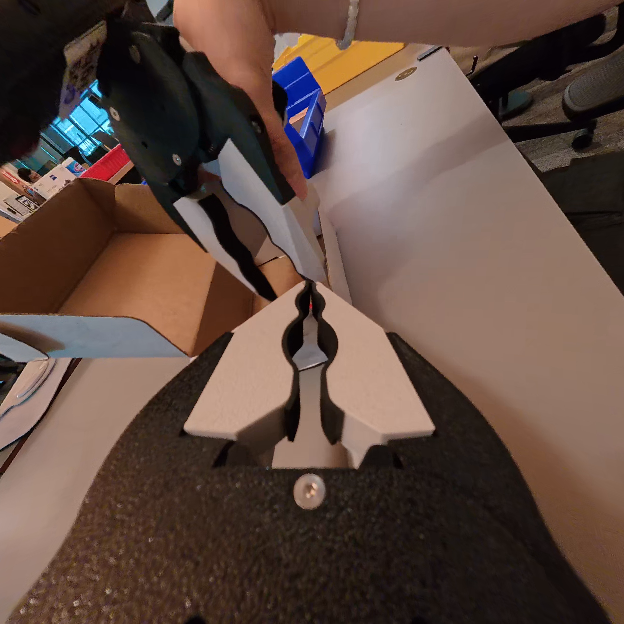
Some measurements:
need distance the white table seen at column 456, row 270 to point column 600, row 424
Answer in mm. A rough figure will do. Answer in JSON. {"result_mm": 108}
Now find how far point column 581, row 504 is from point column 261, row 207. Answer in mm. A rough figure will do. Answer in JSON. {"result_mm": 193}
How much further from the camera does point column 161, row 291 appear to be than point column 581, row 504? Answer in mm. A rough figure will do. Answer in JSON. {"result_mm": 119}
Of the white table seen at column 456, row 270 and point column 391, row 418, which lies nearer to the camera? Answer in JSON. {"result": "point column 391, row 418"}
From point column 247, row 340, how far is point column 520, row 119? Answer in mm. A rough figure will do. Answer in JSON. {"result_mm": 2020}
